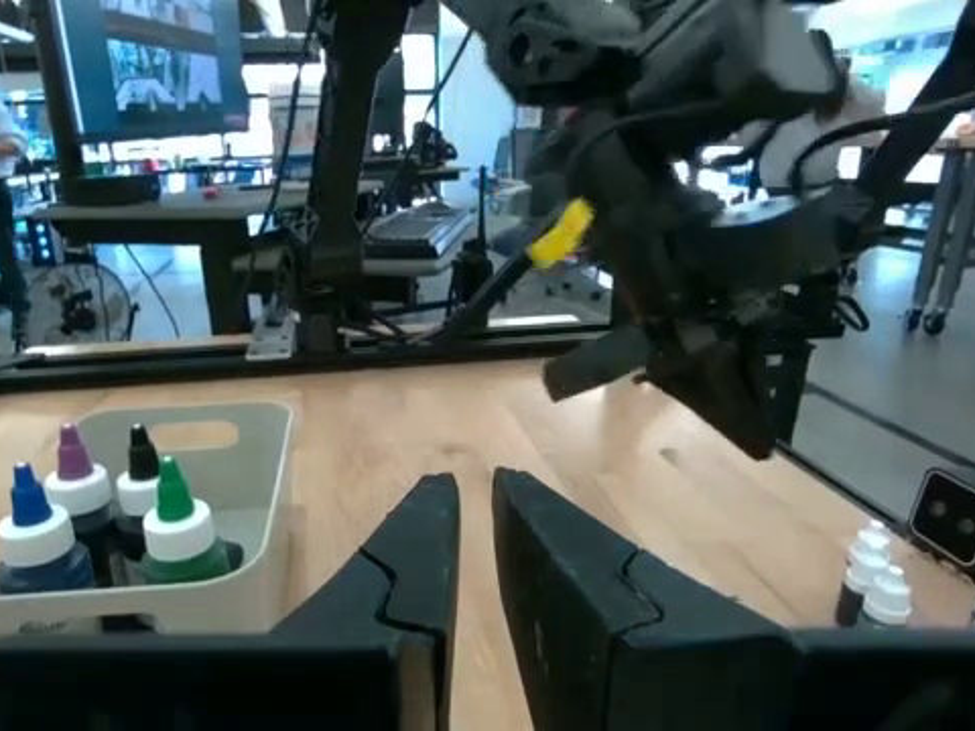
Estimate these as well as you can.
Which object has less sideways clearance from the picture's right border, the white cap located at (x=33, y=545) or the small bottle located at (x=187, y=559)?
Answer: the small bottle
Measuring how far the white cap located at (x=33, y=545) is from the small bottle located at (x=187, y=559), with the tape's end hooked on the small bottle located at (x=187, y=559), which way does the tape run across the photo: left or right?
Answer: left
